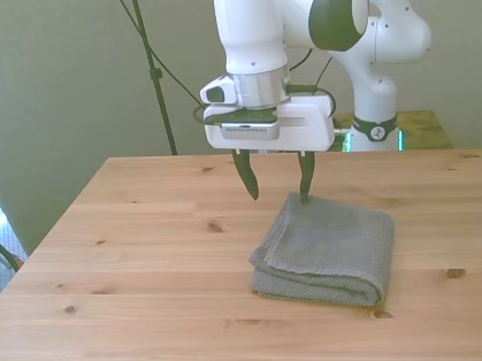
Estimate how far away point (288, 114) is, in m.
0.648
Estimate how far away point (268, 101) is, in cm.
62.7
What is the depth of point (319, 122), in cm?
64.0
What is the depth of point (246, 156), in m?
0.722
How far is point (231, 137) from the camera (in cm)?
69.7
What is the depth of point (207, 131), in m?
0.702
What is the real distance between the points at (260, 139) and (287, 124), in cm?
5.2
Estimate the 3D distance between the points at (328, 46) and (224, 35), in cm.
14.2
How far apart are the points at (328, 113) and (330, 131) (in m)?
0.029
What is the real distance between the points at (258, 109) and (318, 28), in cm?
13.9
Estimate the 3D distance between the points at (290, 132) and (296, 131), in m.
0.009
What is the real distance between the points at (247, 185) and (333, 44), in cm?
26.8
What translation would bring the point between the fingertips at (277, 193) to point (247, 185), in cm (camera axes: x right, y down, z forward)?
-4.9, -1.3, -0.5
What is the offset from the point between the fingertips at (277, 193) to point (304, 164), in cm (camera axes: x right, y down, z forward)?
4.4, -4.5, -5.9
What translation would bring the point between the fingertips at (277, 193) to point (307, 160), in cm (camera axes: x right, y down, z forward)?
5.0, -5.2, -5.3
